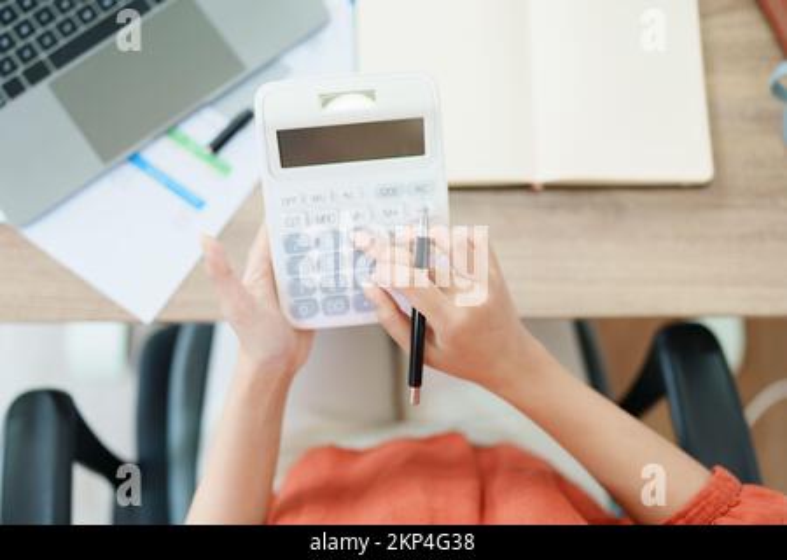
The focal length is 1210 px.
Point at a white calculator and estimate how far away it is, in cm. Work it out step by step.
Position in the image: (343, 182)
Opposite edges: (303, 328), (375, 76)
Size in the image = √((375 − 303)² + (328 − 76)²) = 262 px
Physical size ≈ 17.8 cm
Depth = focal length × physical size ÷ size in the image = 1210 × 17.8 ÷ 262 = 82.2 cm
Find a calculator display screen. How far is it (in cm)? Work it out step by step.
Position in the image: (350, 142)
Opposite edges: (278, 149), (422, 137)
Size in the image = √((422 − 278)² + (149 − 137)²) = 144 px
Physical size ≈ 9.7 cm
Depth = focal length × physical size ÷ size in the image = 1210 × 9.7 ÷ 144 = 81.5 cm
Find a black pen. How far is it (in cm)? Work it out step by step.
Position in the image: (418, 317)
Opposite edges: (413, 405), (424, 209)
Size in the image = √((424 − 413)² + (405 − 209)²) = 196 px
Physical size ≈ 13.6 cm
Depth = focal length × physical size ÷ size in the image = 1210 × 13.6 ÷ 196 = 84.0 cm
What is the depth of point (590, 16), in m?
0.932
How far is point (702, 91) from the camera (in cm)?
93.7
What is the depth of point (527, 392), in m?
0.910
